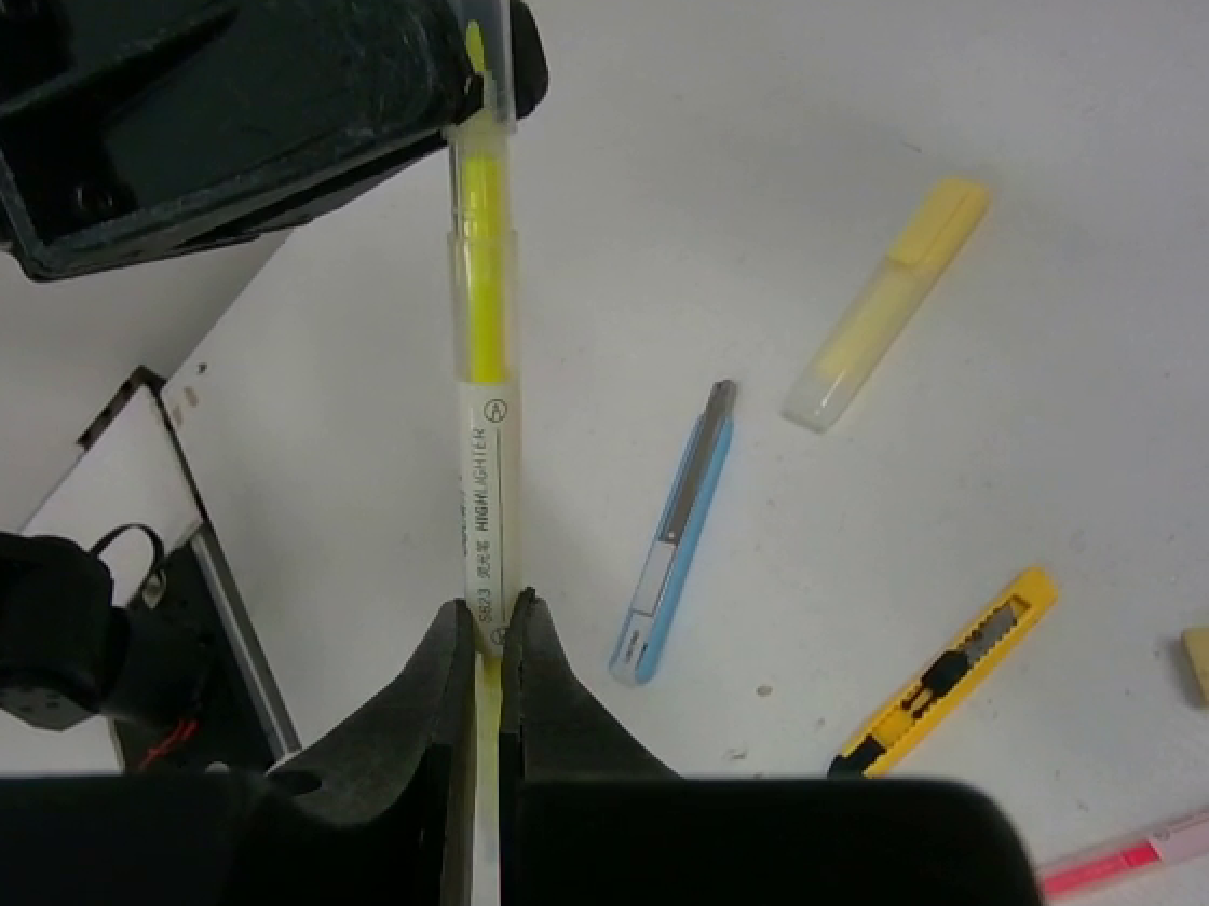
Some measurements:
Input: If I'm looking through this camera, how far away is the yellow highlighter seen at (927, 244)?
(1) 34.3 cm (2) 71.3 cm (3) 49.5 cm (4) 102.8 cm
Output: 1
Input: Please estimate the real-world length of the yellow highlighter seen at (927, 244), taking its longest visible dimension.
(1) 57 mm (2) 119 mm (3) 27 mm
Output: 2
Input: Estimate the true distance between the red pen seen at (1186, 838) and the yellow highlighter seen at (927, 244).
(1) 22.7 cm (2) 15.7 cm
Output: 1
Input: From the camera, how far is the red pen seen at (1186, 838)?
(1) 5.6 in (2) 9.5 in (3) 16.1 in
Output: 2
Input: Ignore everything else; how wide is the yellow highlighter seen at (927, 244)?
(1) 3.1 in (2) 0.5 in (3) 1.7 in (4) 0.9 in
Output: 4
